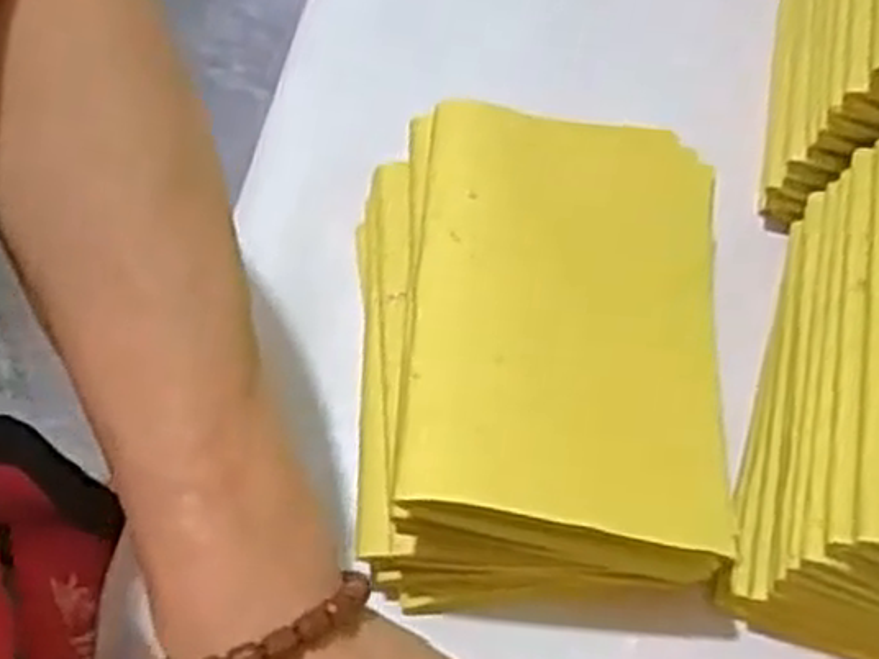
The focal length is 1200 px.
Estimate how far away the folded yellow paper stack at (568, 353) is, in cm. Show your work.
Opposite edges: (485, 102), (485, 605)
Actual span ≈ 17.9 cm
Span in pixels = 605 - 102 = 503 px
Distance = focal length · actual span / span in pixels = 1200 · 17.9 / 503 = 42.7 cm
